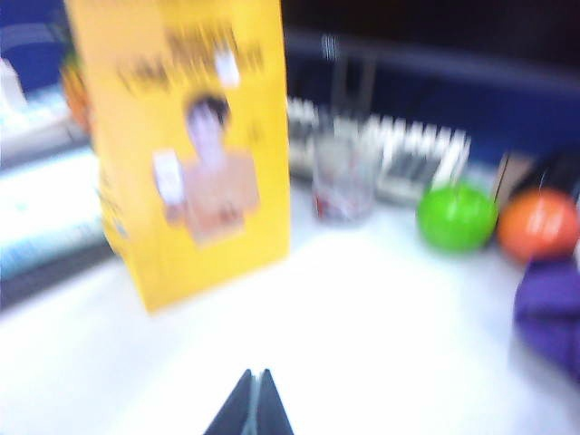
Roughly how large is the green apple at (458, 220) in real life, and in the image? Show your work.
Physical size ≈ 7.5 cm
Endpoints: (450, 183), (466, 252)
Size in the image = √((466 − 450)² + (252 − 183)²) = 71 px
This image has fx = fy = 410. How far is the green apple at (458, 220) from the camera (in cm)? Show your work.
Depth = focal length × physical size / size in the image = 410 × 7.5 / 71 = 43.3 cm
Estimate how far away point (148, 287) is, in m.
0.35
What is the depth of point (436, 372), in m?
0.33
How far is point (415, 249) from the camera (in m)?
0.47
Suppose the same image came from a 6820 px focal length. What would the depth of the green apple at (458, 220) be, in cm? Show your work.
Depth = focal length × physical size / size in the image = 6820 × 7.5 / 71 = 720.4 cm
